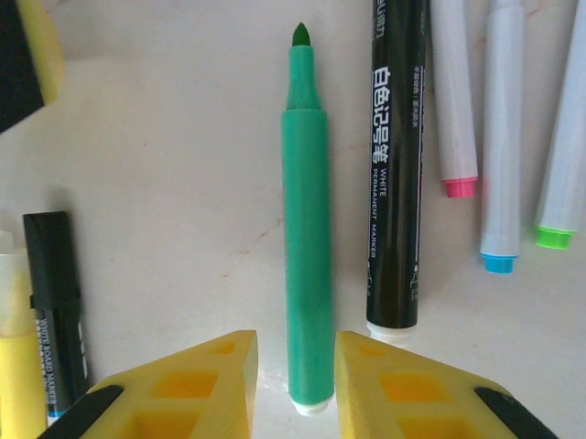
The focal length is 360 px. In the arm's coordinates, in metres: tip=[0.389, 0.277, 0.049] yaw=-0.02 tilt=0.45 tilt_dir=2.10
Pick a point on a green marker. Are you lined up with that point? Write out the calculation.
Green marker: at (306, 168)
Spot straight below the gripper: (311, 321)
Gap right in the image: about -0.002 m
Gap up in the image: about 0.048 m
Image right, in the arm's axes = (cos(yaw), sin(yaw)) = (cos(-0.02), sin(-0.02)) = (1.000, -0.020)
Image up, in the arm's axes = (-sin(yaw), cos(yaw)) = (0.020, 1.000)
Move = gap right * image right + gap up * image up = -0.002 * (1.000, -0.020) + 0.048 * (0.020, 1.000) = (-0.001, 0.048) m
Goal = tip + move = (0.389, 0.277) + (-0.001, 0.048) = (0.388, 0.325) m
Distance to move = sqrt((-0.001)^2 + 0.048^2) = 0.048 m
Lined up (within 0.02 m)? 0.048 >= 0.02, so no
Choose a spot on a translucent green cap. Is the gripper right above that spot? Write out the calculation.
Translucent green cap: at (550, 238)
Spot straight below the gripper: (311, 321)
Gap right in the image: about 0.065 m
Gap up in the image: about 0.029 m
Image right, in the arm's axes = (cos(yaw), sin(yaw)) = (cos(-0.02), sin(-0.02)) = (1.000, -0.020)
Image up, in the arm's axes = (-sin(yaw), cos(yaw)) = (0.020, 1.000)
Move = gap right * image right + gap up * image up = 0.065 * (1.000, -0.020) + 0.029 * (0.020, 1.000) = (0.066, 0.028) m
Goal = tip + move = (0.389, 0.277) + (0.066, 0.028) = (0.455, 0.305) m
Distance to move = sqrt(0.066^2 + 0.028^2) = 0.072 m
Lined up (within 0.02 m)? 0.072 >= 0.02, so no
